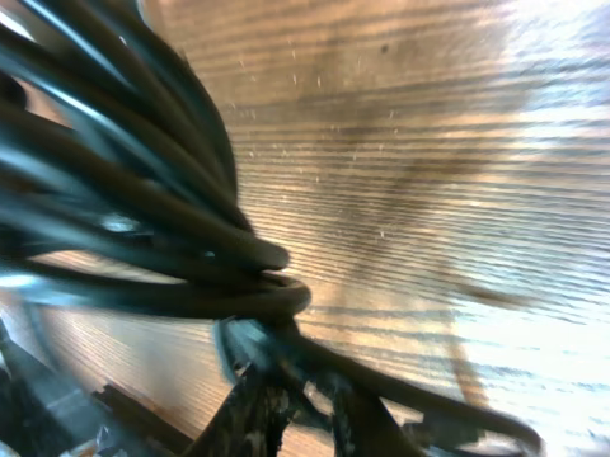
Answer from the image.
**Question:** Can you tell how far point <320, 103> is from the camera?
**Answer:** about 17 centimetres

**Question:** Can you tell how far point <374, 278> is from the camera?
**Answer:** about 19 centimetres

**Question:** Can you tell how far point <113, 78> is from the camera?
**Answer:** about 8 centimetres

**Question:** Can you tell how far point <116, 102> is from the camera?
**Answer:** about 8 centimetres

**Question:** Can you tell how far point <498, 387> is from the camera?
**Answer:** about 17 centimetres

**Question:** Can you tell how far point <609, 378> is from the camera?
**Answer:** about 14 centimetres

